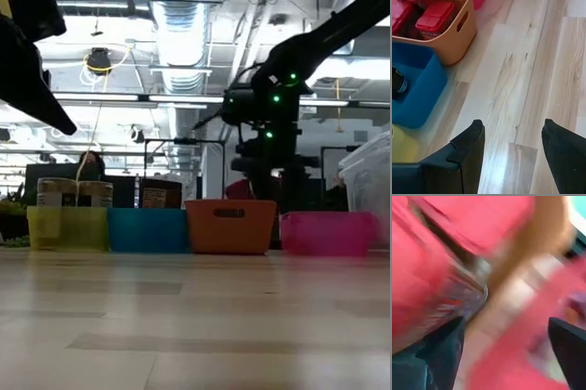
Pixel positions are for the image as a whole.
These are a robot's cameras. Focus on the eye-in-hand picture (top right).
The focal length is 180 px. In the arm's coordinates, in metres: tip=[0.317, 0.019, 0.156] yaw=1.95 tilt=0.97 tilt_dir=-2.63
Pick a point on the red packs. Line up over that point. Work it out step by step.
Red packs: pixel (414, 13)
Spot straight below the gripper: (524, 175)
Error right in the picture: about -0.169 m
Error up in the picture: about 0.258 m
Picture right, in the arm's axes = (cos(yaw), sin(yaw)) = (cos(1.95), sin(1.95)) = (-0.370, 0.929)
Picture up, in the arm's axes = (-sin(yaw), cos(yaw)) = (-0.929, -0.370)
Move = error right * picture right + error up * picture up = -0.169 * (-0.370, 0.929) + 0.258 * (-0.929, -0.370) = (-0.177, -0.252) m
Target = tip + move = (0.317, 0.019) + (-0.177, -0.252) = (0.140, -0.233) m
Length of the move = sqrt((-0.177)^2 + (-0.252)^2) = 0.308 m
Lined up before moving (within 0.02 m)? 0.308 >= 0.02, so no
